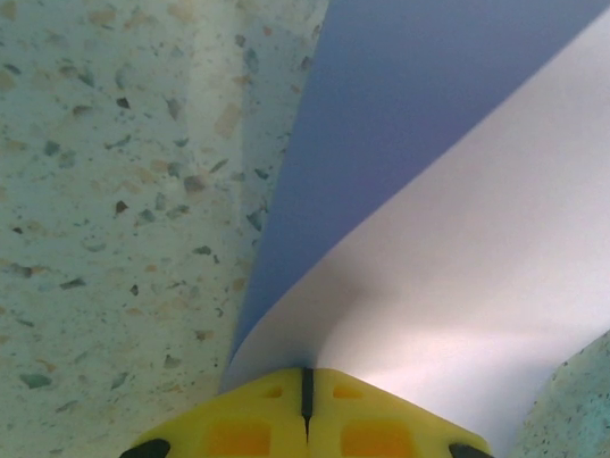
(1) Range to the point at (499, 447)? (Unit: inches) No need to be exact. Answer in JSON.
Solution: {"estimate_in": 5}
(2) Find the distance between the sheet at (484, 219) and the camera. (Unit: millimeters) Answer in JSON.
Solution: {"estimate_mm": 97}
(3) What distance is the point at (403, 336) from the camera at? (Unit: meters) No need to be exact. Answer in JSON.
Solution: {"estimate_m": 0.10}
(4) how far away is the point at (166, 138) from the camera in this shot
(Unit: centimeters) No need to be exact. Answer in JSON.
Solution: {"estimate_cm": 7}
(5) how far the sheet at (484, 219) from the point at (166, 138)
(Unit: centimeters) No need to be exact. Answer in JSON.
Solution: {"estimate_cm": 7}
